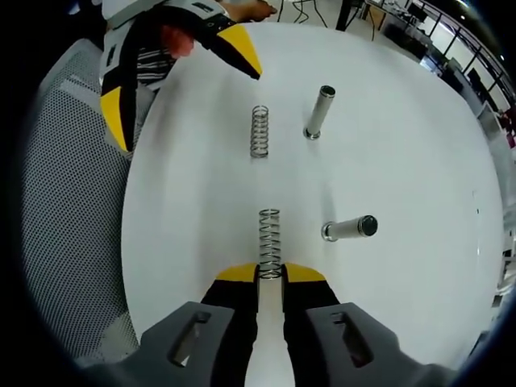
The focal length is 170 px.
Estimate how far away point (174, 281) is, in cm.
11.6
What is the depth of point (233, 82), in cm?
18.1
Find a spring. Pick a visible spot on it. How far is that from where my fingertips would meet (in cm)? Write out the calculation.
Where the fingertips would meet: pixel (269, 269), depth ≈ 12.5 cm
Spring: pixel (269, 217), depth ≈ 13.3 cm
Forward = object depth − fingertip depth = 13.3 − 12.5 = 0.8 cm
Right of the fingertips ≈ 0.0 cm
Down from the fingertips ≈ -4.1 cm
Distance = √(forward² + right² + down²) = √(0.8² + 0.0² + (-4.1)²) = 4.2 cm
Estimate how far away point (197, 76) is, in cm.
19.0
